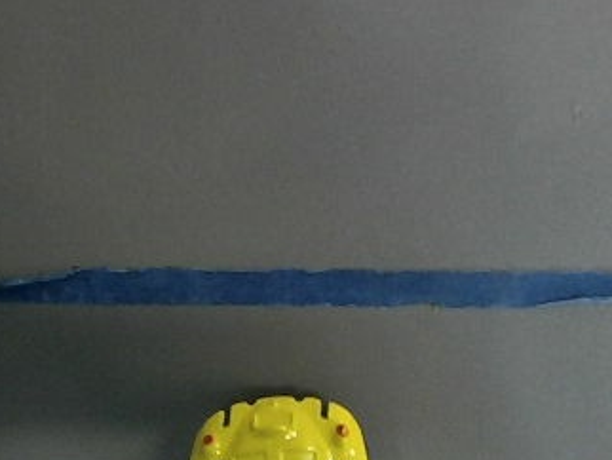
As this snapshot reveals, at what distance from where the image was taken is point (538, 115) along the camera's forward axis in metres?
0.22

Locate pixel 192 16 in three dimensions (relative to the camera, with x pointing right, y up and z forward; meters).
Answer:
(-0.028, 0.054, 0.220)

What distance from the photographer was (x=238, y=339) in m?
0.23

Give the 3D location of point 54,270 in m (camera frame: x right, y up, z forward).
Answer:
(-0.065, -0.011, 0.229)

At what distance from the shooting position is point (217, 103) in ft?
0.73

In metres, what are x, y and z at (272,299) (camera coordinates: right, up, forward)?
(-0.009, -0.018, 0.228)

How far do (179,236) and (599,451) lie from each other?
0.404 feet

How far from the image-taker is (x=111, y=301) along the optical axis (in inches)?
9.05

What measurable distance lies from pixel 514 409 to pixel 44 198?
0.437ft

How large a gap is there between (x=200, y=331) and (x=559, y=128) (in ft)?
0.35

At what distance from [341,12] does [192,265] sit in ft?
0.24

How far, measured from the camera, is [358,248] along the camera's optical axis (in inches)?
8.90

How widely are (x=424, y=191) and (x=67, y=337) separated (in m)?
0.10

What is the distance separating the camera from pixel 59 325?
231mm

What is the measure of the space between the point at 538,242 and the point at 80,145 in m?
0.12

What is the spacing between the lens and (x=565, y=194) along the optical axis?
222 mm

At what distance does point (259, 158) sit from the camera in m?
0.22

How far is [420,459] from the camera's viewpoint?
0.23 metres
